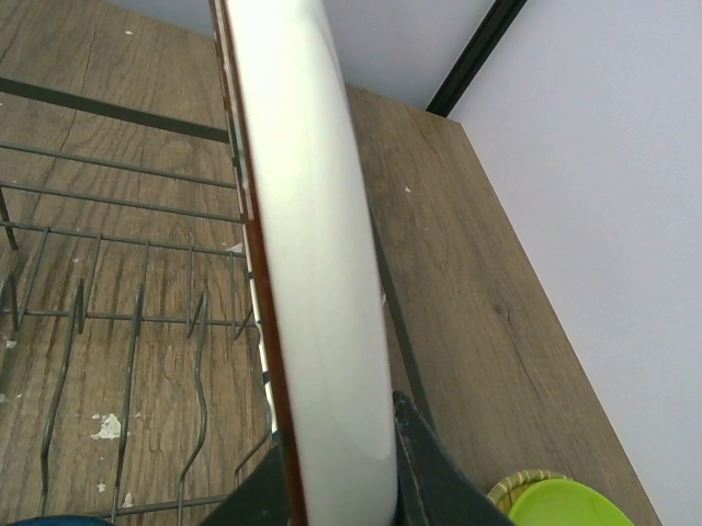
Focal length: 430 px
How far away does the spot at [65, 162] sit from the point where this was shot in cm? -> 34 centimetres
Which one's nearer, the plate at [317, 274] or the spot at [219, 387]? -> the plate at [317, 274]
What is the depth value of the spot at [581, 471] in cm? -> 37 centimetres
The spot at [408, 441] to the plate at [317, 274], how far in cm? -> 4 centimetres
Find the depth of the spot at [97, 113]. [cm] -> 39 centimetres
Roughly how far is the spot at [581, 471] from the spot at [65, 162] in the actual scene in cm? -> 51 centimetres
